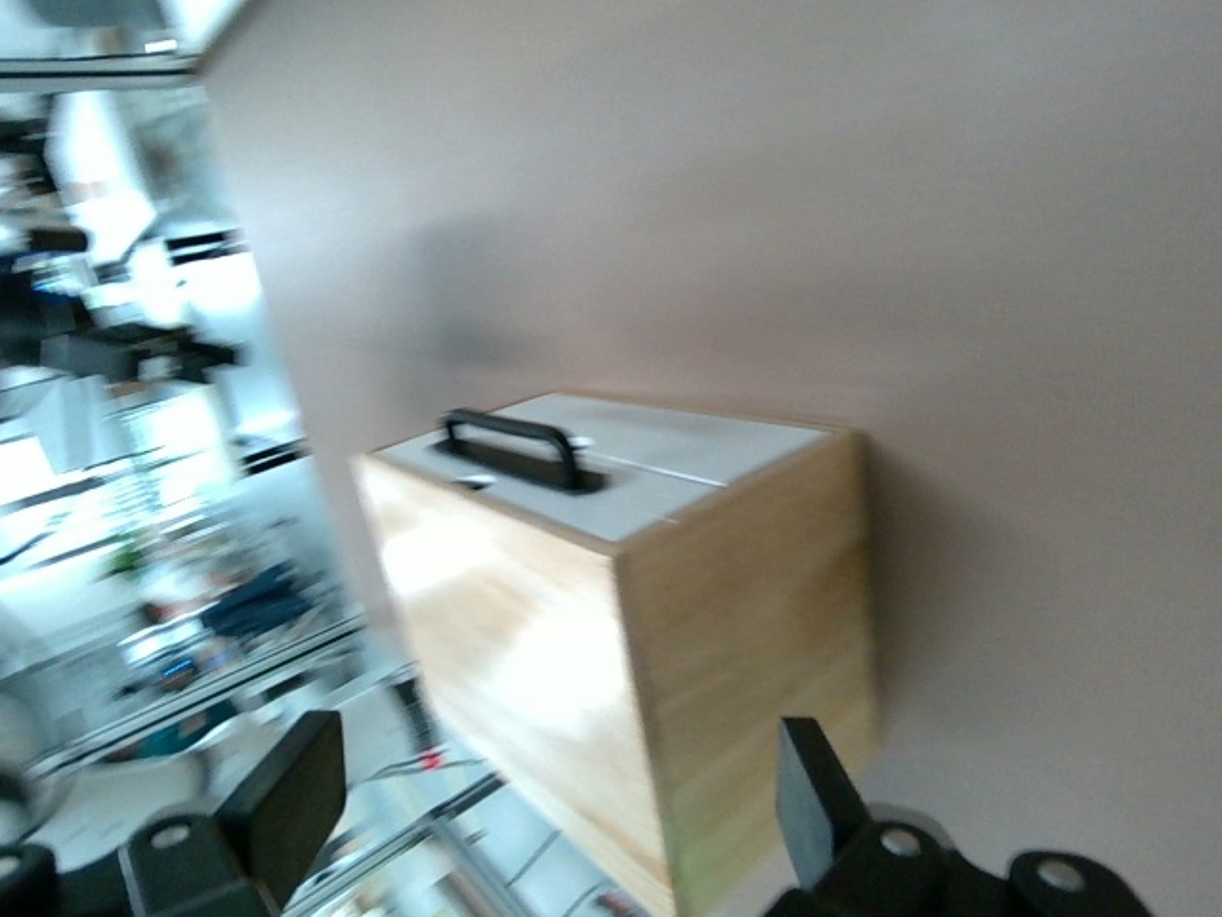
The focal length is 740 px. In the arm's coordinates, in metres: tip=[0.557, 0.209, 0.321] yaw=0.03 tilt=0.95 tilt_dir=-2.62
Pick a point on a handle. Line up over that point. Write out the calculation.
Handle: pixel (566, 476)
Spot straight below the gripper: (1118, 372)
Gap right in the picture ≈ -0.223 m
Gap up in the picture ≈ -0.095 m
Picture right, in the arm's axes = (cos(yaw), sin(yaw)) = (cos(0.03), sin(0.03)) = (1.000, 0.030)
Picture up, in the arm's axes = (-sin(yaw), cos(yaw)) = (-0.030, 1.000)
Move = gap right · picture right + gap up · picture up = -0.223 · (1.000, 0.030) + (-0.095) · (-0.030, 1.000) = (-0.220, -0.102) m
Goal = tip + move = (0.557, 0.209) + (-0.220, -0.102) = (0.337, 0.107) m
Distance to move = √((-0.220)² + (-0.102)²) = 0.242 m
Lined up before the move (within 0.02 m)? 0.242 ≥ 0.02, so no
